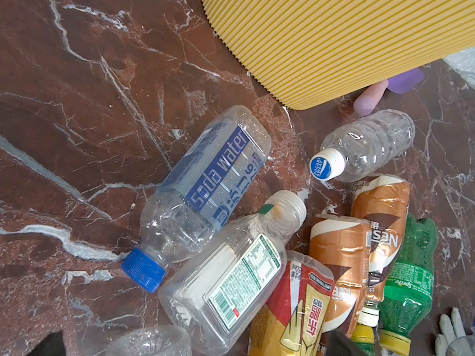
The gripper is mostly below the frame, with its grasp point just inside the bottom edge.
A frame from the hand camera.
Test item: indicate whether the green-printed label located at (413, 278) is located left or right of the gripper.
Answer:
Right.
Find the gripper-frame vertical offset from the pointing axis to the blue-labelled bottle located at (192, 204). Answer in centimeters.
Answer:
2.4 cm down.
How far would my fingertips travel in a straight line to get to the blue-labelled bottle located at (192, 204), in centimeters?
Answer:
~13.2 cm.
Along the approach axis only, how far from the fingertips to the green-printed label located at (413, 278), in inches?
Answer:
~7.8 in.
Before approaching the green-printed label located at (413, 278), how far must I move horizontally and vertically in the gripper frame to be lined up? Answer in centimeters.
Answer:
26.2 cm right and 15.9 cm down.
